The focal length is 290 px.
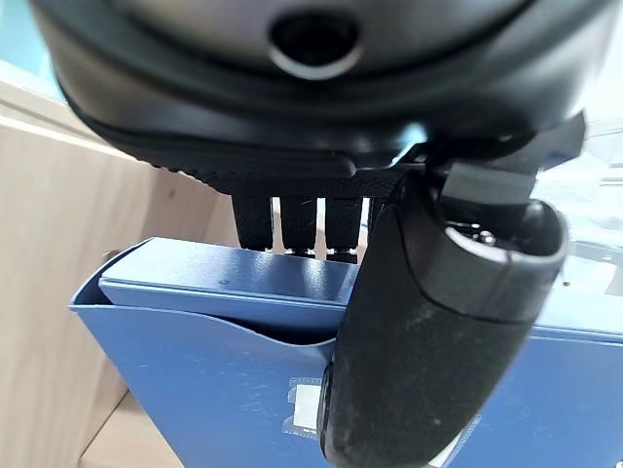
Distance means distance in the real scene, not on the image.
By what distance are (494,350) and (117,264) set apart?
0.121 meters

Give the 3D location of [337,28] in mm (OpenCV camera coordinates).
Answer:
(2, -32, 44)

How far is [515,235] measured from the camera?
6.5cm

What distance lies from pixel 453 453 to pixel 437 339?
0.457 feet

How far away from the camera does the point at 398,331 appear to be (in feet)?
0.237

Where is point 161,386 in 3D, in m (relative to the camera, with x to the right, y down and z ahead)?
(-0.071, 0.061, 0.128)

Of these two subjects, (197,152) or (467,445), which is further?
(467,445)

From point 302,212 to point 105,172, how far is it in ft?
0.640

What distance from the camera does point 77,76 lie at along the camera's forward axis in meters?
0.051

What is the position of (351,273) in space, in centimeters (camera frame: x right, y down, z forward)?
(1.0, 1.1, 11.5)

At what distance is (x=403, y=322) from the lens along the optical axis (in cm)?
7.1

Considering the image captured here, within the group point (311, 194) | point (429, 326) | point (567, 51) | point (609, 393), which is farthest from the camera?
point (609, 393)

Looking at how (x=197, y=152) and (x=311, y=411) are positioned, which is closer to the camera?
(x=197, y=152)

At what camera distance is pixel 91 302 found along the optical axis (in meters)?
0.112

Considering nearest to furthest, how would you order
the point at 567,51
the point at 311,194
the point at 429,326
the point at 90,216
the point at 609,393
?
the point at 567,51
the point at 429,326
the point at 311,194
the point at 609,393
the point at 90,216

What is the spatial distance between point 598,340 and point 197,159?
167 mm

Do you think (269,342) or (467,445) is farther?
(467,445)

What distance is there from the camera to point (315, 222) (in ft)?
0.443

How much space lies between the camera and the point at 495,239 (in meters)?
0.063

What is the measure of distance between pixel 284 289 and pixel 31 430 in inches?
11.73

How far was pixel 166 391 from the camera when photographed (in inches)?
5.12

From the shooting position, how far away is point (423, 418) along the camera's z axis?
78 millimetres

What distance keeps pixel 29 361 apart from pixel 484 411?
0.309m
